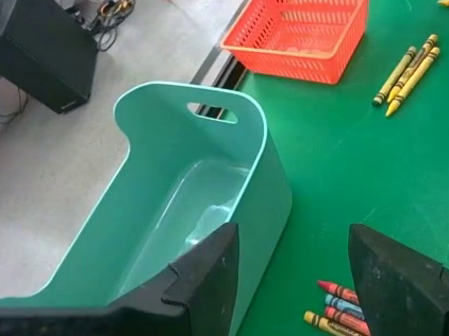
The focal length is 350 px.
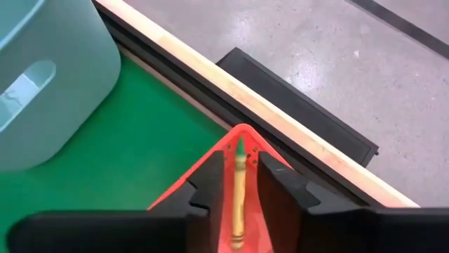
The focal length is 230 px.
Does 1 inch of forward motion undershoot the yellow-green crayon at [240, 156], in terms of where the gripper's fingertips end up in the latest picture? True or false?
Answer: true
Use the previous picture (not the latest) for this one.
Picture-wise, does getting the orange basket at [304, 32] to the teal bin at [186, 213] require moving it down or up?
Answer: down
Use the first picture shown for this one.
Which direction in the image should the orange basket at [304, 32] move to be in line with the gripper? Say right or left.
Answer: left
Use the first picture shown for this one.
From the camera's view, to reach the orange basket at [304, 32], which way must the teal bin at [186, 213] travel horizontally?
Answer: right
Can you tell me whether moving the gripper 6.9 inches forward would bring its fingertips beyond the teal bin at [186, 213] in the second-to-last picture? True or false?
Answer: false
